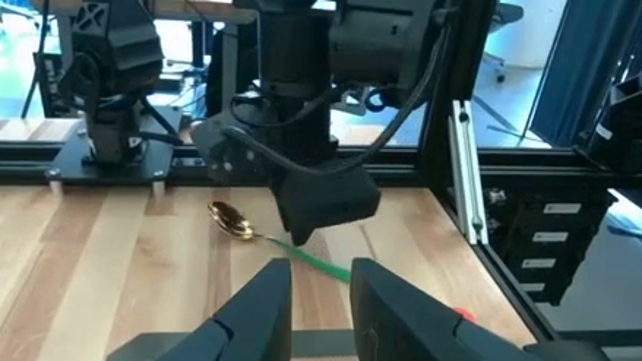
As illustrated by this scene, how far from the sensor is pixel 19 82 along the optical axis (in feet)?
10.186

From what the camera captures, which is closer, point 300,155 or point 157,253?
point 300,155

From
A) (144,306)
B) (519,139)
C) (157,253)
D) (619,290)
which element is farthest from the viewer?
(519,139)

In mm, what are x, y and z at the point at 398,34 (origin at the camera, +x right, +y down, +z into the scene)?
(48, -91, 306)

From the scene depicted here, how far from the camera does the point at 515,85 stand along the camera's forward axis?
3672 mm

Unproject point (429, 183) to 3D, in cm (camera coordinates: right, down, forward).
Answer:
(12.6, 0.4, 57.4)

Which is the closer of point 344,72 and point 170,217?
point 344,72

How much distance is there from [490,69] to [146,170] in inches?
150.85

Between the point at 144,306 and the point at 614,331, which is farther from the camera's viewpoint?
the point at 614,331

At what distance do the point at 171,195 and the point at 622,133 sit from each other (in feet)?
1.758

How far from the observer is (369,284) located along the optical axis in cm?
9.1

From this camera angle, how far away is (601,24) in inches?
96.82

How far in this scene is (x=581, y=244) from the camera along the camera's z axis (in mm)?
635

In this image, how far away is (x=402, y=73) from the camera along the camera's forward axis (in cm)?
30.9

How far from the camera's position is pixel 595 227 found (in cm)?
62.6

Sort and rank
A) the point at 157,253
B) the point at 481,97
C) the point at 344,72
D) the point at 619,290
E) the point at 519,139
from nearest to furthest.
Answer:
the point at 344,72 → the point at 157,253 → the point at 619,290 → the point at 519,139 → the point at 481,97

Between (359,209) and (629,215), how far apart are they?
2387 mm

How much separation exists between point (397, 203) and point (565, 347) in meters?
0.228

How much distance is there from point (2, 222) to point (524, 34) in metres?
3.797

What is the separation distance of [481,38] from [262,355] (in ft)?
1.660

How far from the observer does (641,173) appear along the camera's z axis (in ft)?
2.024

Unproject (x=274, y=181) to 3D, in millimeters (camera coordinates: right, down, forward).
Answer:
(-36, 1, 352)

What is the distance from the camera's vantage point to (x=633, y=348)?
1547mm
